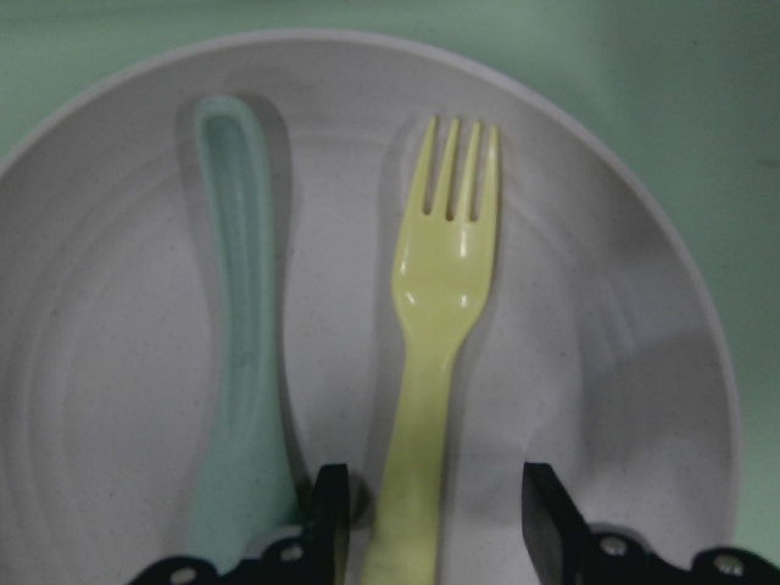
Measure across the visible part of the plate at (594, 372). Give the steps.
Real size ≈ 12.8 cm
Opposite edges: (369, 34), (369, 525)
Size in pixels = 525 − 34 = 491 px
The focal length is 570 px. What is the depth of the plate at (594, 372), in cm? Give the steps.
Distance from the camera = focal length × real size ÷ size in pixels = 570 × 12.8 ÷ 491 = 14.9 cm
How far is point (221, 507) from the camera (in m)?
0.152
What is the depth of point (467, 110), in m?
0.140
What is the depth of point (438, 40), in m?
0.156
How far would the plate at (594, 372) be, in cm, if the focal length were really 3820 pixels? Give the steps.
Distance from the camera = focal length × real size ÷ size in pixels = 3820 × 12.8 ÷ 491 = 99.6 cm
